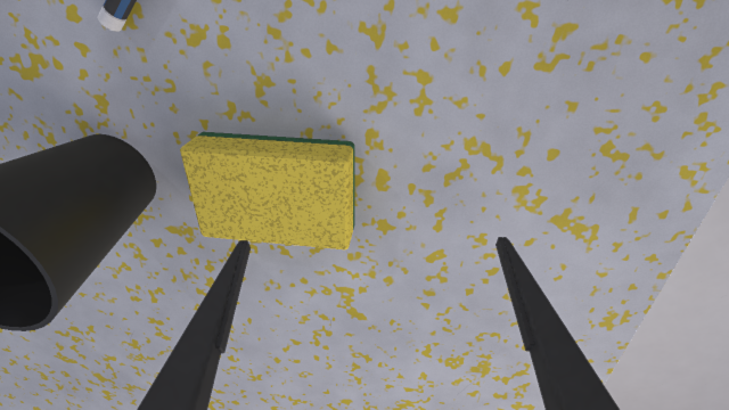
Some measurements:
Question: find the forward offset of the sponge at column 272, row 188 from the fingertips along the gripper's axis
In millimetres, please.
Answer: 73 millimetres

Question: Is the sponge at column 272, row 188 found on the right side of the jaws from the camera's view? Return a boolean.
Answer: false

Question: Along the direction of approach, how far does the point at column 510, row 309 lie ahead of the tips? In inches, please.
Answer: 2 inches

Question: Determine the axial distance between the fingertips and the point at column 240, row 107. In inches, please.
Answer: 4 inches

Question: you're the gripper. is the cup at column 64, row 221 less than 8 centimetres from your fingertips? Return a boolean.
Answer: false

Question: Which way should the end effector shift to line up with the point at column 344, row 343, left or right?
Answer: left

